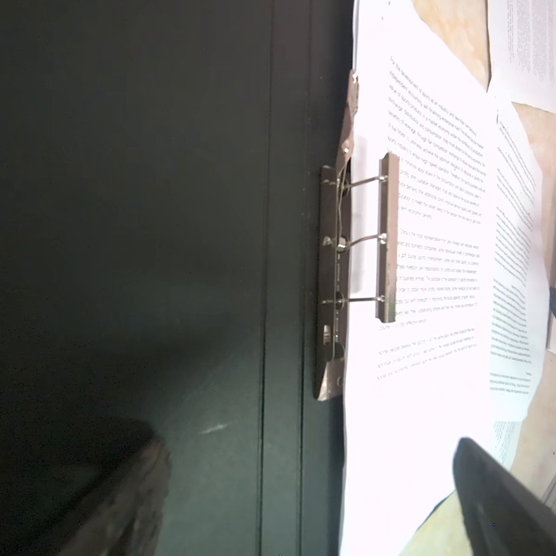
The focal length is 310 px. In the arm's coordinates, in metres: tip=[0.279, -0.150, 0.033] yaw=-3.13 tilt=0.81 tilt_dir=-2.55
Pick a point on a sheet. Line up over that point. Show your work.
Sheet: pixel (521, 22)
Going straight down, the gripper lands at: (252, 417)
Offset right in the image ≈ 0.340 m
Offset up in the image ≈ 0.293 m
Image right, in the arm's axes = (cos(yaw), sin(yaw)) = (cos(-3.13), sin(-3.13)) = (-1.000, -0.012)
Image up, in the arm's axes = (-sin(yaw), cos(yaw)) = (0.012, -1.000)
Move = offset right × image right + offset up × image up = 0.340 × (-1.000, -0.012) + 0.293 × (0.012, -1.000) = (-0.336, -0.297) m
New position = tip + move = (0.279, -0.150) + (-0.336, -0.297) = (-0.057, -0.447) m
Distance to move = √((-0.336)² + (-0.297)²) = 0.448 m
Lined up before the move (within 0.02 m)? 0.448 ≥ 0.02, so no
